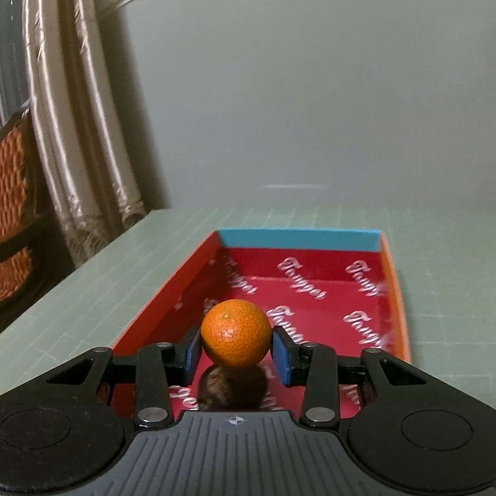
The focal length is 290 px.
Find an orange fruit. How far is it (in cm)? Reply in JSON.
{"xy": [235, 329], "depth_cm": 13.2}
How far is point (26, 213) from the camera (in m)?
0.628
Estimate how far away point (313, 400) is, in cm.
6.7
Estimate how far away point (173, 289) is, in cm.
23.0
